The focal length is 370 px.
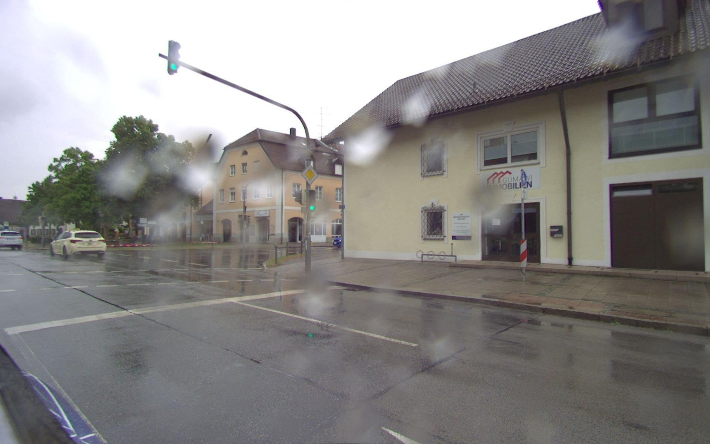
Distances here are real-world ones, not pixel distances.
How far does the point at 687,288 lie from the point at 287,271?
12.3 meters

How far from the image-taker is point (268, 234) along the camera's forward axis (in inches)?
1696

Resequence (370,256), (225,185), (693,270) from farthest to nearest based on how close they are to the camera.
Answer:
(225,185)
(370,256)
(693,270)

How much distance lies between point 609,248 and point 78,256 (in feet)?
73.5

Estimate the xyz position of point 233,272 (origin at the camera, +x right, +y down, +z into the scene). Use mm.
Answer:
(-13809, 5995, 43854)

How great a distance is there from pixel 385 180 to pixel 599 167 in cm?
863

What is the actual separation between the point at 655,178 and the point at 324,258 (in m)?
15.1

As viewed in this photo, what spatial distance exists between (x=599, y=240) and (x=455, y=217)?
5.02 meters

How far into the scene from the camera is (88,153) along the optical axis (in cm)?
6244

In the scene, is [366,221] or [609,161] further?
[366,221]

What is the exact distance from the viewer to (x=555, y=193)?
1273cm

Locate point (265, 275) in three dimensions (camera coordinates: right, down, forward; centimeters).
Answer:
(-310, 194, 1360)

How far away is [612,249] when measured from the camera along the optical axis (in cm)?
1163

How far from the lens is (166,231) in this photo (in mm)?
58980

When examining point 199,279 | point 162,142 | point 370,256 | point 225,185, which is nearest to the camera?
point 370,256

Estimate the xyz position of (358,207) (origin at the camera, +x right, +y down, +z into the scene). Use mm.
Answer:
(433, -661, 18894)

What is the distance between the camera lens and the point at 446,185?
51.0 ft

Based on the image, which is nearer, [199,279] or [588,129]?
[588,129]

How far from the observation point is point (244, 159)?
43439mm

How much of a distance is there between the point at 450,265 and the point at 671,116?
8.21 metres

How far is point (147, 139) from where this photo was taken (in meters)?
37.3

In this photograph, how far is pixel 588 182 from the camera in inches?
476

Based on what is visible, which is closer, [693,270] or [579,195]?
[693,270]
